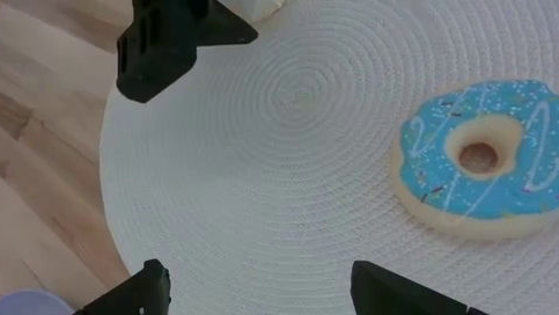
Tell me, which is closer to the gripper's fingertips: the white woven plate near 249,197 or the blue donut near 527,191?
blue donut
Determine if the cream donut near 491,169 sits right or left of the white woven plate near 249,197 in the picture.
right
hey, quick one: if someone slid the cream donut near 491,169 over to the white woven plate near 249,197, would it be getting closer to the camera or farther from it?
farther
